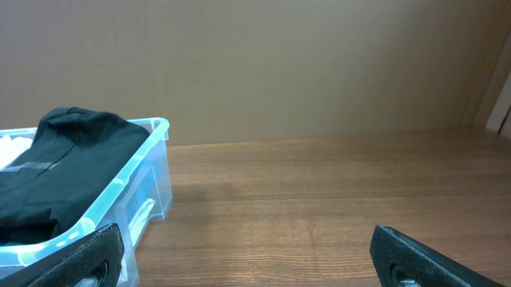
### Could you estimate how far the container seen at (156, 171) is from the fingertips of the gripper (inches)?
~12.4 inches

